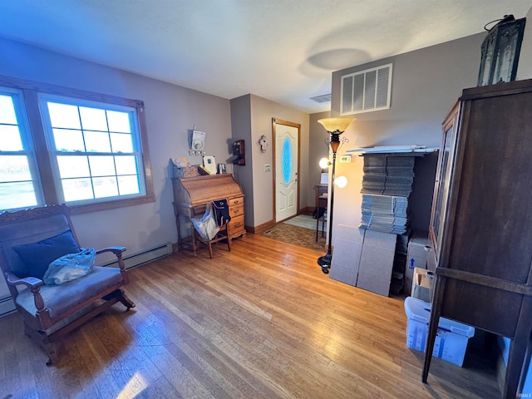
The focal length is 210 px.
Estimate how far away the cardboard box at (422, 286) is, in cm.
165.0
